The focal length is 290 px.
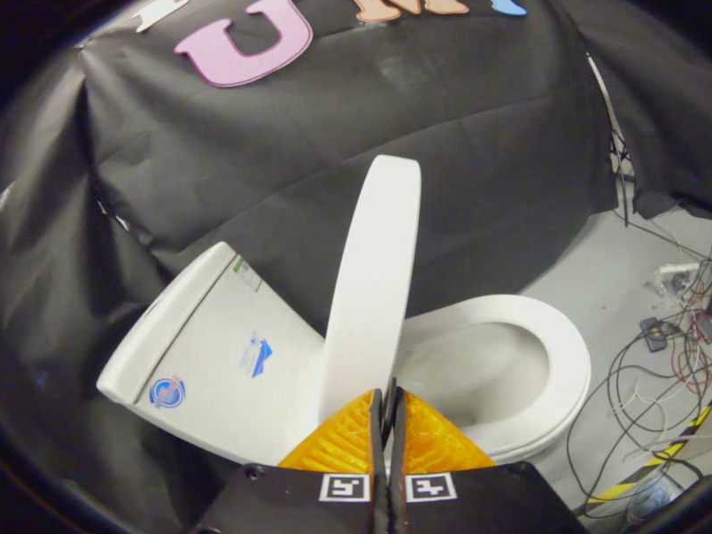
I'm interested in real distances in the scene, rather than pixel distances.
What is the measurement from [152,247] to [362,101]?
648mm

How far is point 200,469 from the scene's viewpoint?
37.1 cm

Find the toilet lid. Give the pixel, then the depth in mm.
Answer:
[375,282], 129 mm

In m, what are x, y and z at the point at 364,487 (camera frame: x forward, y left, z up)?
(0.057, 0.000, -0.068)

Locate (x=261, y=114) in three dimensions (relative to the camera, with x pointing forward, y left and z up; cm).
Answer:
(56.8, 23.2, 40.9)

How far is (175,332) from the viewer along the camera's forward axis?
0.319 metres

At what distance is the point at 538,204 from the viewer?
0.763 meters

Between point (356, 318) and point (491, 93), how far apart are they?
0.815 meters

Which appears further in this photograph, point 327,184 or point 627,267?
point 627,267

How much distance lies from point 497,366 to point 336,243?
49.8 centimetres

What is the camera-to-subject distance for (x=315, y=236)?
72.0cm

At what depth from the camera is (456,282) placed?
0.830 m

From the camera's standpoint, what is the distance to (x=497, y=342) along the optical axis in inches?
17.74

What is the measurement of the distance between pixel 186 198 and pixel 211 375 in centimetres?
50.6

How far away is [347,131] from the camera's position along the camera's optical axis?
0.614m

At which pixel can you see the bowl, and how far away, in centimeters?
[478,369], 47.2 centimeters

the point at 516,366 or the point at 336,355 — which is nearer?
the point at 336,355

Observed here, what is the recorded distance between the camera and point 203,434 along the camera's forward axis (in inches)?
10.66

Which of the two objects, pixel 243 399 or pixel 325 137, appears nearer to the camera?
pixel 243 399
